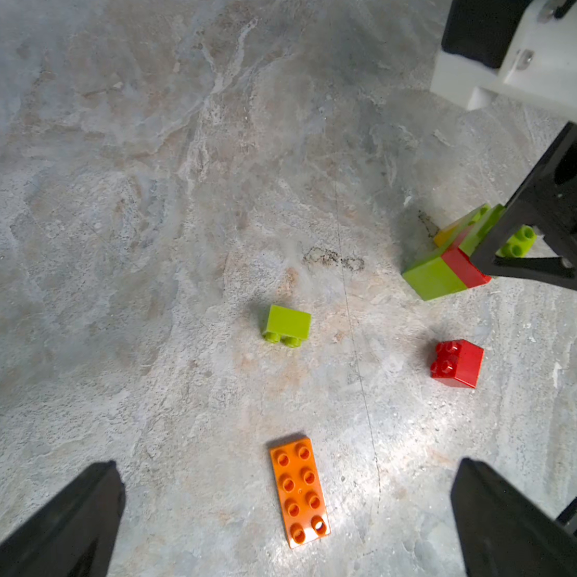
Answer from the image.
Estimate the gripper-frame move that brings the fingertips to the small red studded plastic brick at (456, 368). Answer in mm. Right 135 millimetres; down 96 millimetres; forward 155 millimetres
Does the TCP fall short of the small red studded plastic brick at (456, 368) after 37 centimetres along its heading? No
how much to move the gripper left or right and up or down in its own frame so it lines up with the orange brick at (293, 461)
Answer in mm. Right 6 millimetres; down 142 millimetres
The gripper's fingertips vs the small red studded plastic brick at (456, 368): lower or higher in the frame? Lower
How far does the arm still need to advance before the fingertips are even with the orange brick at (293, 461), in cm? ~11.3 centimetres
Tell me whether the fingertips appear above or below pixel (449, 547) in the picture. Above
